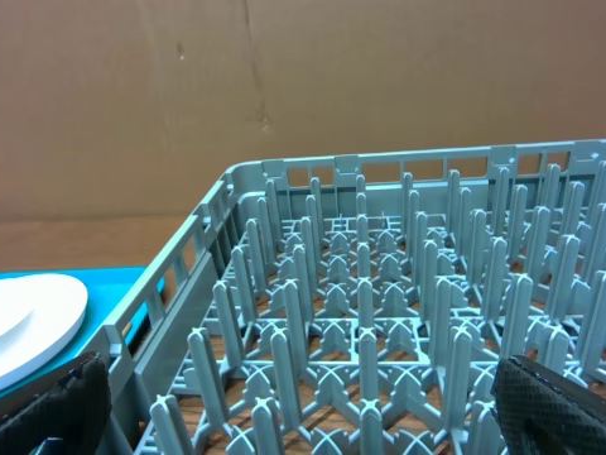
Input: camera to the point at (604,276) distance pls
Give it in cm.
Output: 27.0
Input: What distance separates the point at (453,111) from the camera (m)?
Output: 0.540
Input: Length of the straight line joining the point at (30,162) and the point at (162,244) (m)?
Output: 0.291
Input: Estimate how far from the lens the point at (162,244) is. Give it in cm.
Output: 57.2
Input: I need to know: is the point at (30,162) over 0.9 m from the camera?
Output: no
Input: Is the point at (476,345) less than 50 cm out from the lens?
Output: yes
